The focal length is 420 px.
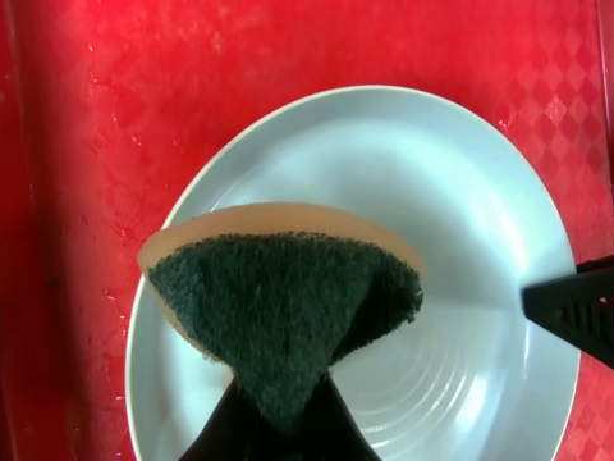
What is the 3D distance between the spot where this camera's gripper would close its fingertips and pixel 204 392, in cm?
5.9

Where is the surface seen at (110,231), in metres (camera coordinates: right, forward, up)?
(-0.064, 0.131, 0.000)

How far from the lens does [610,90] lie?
22.5 centimetres

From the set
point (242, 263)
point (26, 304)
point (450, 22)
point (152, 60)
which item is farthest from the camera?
point (450, 22)

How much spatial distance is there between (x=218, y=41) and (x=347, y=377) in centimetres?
13.4

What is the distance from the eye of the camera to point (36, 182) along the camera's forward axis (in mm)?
122

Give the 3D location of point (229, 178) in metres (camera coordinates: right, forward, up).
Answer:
(-0.027, 0.143, 0.018)

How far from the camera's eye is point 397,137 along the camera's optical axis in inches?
6.49

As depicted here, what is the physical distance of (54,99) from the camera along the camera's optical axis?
0.125 m

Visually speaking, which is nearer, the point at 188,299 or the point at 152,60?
the point at 188,299

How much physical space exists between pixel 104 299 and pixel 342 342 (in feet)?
0.284

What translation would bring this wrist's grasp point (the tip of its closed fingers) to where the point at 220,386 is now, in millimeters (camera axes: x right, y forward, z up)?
(-24, 48, -20)

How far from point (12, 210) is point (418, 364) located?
15.8cm

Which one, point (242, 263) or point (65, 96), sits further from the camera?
point (65, 96)

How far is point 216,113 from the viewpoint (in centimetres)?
14.5

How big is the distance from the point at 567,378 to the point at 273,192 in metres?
0.156

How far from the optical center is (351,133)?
159 mm

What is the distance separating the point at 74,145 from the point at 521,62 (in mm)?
199

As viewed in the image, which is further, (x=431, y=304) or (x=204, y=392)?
(x=431, y=304)

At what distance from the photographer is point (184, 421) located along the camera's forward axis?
139 millimetres

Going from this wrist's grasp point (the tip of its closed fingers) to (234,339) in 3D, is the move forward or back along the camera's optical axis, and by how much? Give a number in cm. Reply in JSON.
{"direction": "back", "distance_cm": 1.9}

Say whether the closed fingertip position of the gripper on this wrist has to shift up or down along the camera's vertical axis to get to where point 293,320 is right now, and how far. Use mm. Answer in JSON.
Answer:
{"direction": "up", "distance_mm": 17}

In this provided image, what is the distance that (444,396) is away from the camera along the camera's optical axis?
18.1 cm

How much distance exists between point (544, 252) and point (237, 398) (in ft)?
0.544

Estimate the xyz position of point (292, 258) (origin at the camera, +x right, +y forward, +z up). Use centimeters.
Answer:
(-0.3, 7.6, -0.5)

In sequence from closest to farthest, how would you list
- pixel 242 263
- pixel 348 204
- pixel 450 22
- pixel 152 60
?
1. pixel 242 263
2. pixel 152 60
3. pixel 348 204
4. pixel 450 22

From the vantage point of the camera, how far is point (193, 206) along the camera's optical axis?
13.8 centimetres
